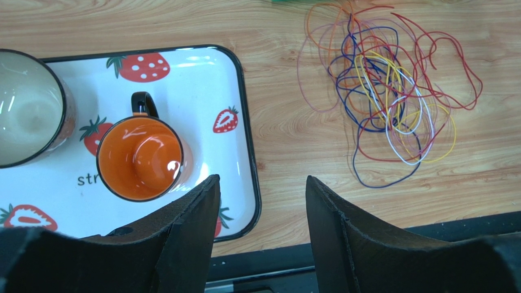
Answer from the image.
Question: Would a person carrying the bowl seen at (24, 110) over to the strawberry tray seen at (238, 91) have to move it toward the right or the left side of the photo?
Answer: right

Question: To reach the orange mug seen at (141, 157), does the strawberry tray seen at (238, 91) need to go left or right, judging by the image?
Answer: left

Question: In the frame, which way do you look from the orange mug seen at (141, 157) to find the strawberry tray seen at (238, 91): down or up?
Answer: up

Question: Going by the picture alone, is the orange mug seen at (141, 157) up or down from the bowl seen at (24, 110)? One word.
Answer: down

